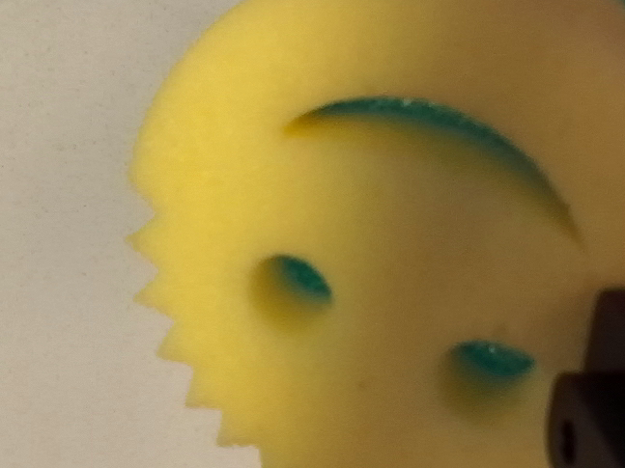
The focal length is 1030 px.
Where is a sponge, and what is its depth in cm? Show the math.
Position in the image: (445, 151)
Edge pixels: (179, 63), (587, 323)
Apparent size = sqrt((587 - 179)^2 + (323 - 63)^2) = 484 px
Real size: about 7.2 cm
Depth = focal length * real size / apparent size = 1030 * 7.2 / 484 = 15.3 cm
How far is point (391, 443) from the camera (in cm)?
17.4
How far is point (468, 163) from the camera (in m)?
0.147
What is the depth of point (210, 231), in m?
0.162
